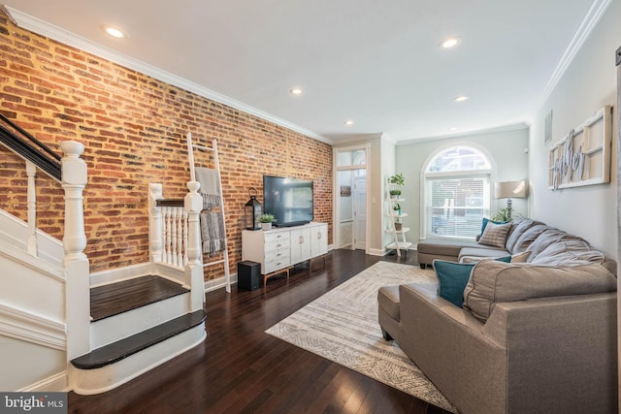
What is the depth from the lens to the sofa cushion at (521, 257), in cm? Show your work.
Edges: (511, 256), (529, 255)
Physical size across the line of sight ≈ 13.2 cm
Size in pixels = √((529 - 511)² + (256 - 255)²) = 18 px
Focal length ≈ 250 px
Depth = focal length · physical size / size in pixels = 250 · 13.2 / 18 = 183.3 cm
